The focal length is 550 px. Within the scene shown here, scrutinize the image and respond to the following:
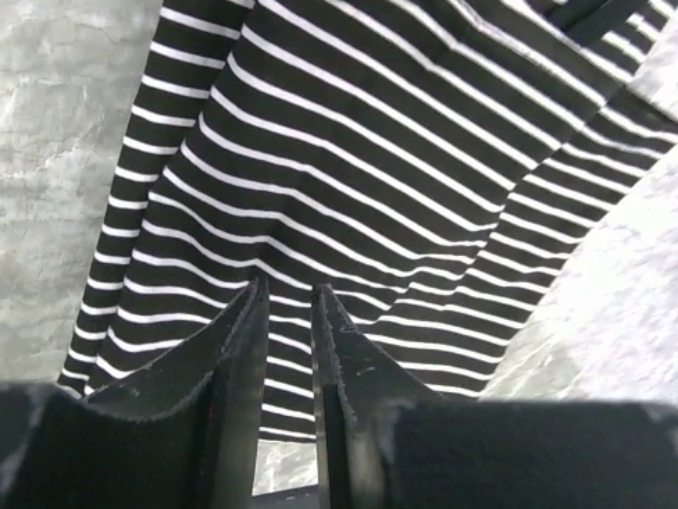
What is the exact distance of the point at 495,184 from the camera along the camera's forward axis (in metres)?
0.220

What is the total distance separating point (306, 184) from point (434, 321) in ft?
0.332

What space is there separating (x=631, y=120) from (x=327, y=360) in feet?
0.705

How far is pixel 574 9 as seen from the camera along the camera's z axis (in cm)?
20.3

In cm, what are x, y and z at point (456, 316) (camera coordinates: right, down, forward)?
(5.4, 2.8, 25.7)

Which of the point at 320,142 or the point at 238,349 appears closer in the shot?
the point at 238,349

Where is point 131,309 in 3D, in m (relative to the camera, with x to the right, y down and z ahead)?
(-0.069, 0.018, 0.178)

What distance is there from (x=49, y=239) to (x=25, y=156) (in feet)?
0.090

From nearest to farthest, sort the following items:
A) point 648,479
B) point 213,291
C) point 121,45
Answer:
1. point 648,479
2. point 121,45
3. point 213,291

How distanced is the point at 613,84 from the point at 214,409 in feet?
0.723

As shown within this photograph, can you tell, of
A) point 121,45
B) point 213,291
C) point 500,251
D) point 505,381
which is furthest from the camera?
point 505,381

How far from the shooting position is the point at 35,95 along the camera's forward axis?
140 mm

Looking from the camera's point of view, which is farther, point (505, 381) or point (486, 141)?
point (505, 381)

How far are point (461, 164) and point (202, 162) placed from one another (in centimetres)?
10.0

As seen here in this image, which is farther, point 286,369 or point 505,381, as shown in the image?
point 505,381

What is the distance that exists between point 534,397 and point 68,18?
12.88 inches

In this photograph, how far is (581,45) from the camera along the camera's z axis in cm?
20.9

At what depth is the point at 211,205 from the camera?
0.573 feet

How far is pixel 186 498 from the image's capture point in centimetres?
6.0

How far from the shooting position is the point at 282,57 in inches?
6.42

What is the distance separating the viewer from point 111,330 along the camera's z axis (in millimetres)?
179

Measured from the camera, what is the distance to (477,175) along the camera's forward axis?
21.5 cm

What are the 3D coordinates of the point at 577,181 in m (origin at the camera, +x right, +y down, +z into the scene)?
(0.105, -0.032, 0.243)
